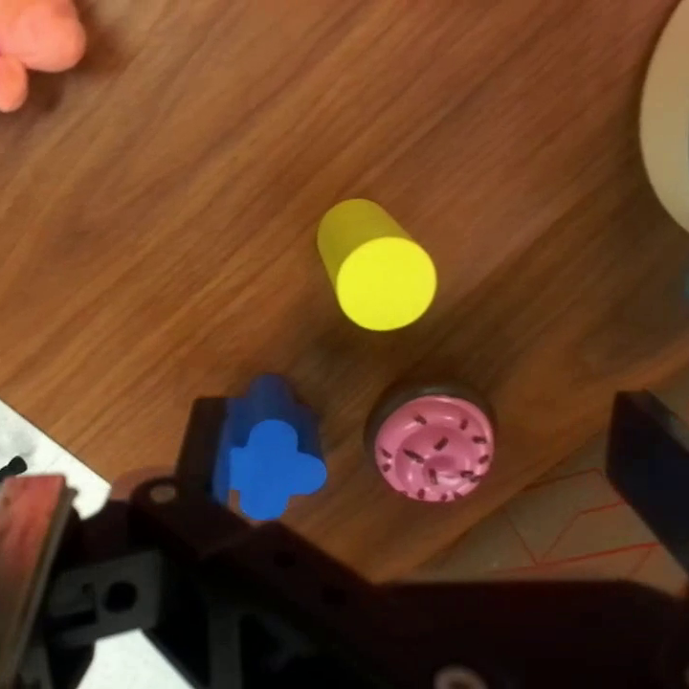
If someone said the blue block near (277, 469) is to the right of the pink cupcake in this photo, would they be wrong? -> yes
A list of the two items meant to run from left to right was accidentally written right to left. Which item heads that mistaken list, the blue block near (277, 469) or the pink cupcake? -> the pink cupcake
